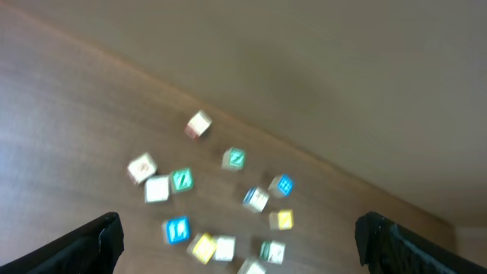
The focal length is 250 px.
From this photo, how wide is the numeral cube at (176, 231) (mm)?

I'd put it at 38 mm.

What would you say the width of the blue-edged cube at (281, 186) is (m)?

Just about 0.040 m.

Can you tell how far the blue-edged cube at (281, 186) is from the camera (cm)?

It's roughly 47.2 cm from the lens.

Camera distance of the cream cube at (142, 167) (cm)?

It's 36.5 cm away.

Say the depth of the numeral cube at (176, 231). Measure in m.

Estimated at 0.359 m.

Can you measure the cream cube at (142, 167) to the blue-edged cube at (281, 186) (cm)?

Around 25.2 cm, point to point.

